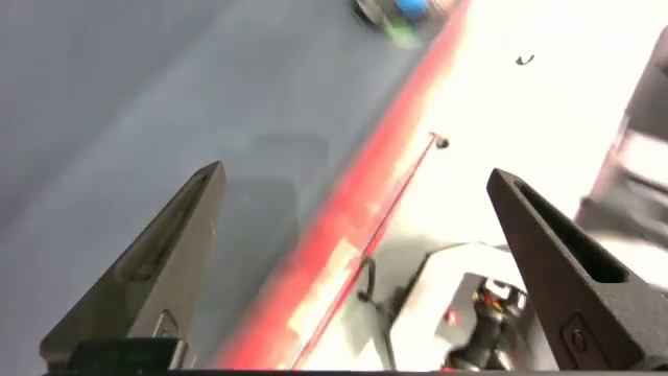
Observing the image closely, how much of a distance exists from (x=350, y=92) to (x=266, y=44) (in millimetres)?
74

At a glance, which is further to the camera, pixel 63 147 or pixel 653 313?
pixel 63 147

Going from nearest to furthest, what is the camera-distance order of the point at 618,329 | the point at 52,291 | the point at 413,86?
the point at 618,329 → the point at 52,291 → the point at 413,86

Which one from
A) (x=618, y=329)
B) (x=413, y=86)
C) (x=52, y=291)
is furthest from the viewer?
(x=413, y=86)

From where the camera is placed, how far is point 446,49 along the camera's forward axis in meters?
0.262

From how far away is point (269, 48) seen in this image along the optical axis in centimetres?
24.9

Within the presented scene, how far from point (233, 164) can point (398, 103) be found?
11.7cm

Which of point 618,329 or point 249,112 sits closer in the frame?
point 618,329

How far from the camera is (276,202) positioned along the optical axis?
0.205 meters

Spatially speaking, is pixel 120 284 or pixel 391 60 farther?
pixel 391 60

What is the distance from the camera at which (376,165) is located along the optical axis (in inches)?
9.09

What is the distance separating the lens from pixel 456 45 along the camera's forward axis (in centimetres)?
27.4

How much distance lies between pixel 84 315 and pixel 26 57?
27.3cm

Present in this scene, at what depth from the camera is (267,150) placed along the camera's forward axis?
21.8cm

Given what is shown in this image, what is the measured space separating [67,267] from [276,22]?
21.3cm

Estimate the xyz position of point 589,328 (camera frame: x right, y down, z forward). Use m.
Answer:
(0.057, 0.030, 0.075)

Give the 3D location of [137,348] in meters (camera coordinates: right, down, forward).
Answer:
(-0.036, 0.029, 0.063)

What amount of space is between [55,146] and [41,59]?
0.078m

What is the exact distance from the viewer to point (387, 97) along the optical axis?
0.761ft

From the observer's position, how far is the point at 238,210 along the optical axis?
20.4 cm

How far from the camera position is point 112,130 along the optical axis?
22.3 cm

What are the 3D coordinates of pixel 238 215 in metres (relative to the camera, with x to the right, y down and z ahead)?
(-0.056, 0.013, 0.202)

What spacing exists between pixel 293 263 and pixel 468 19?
0.743ft
